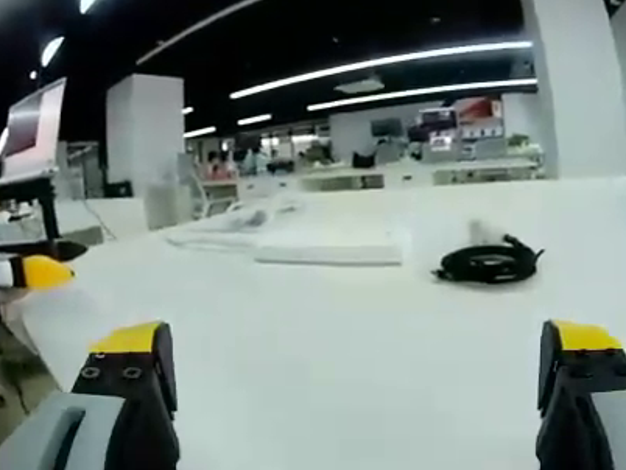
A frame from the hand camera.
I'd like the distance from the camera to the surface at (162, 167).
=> The depth is 430.6cm.
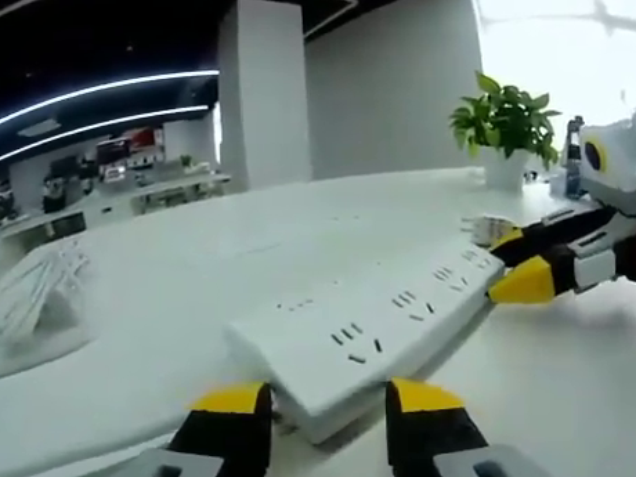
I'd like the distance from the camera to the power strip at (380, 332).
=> The depth is 12.6cm.
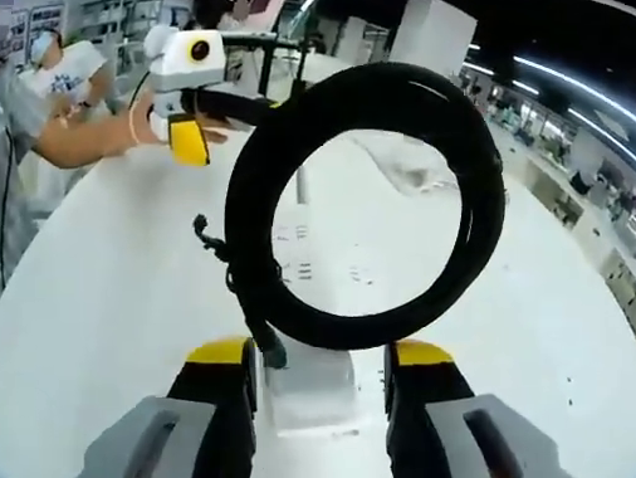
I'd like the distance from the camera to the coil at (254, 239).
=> The depth is 8.2cm.
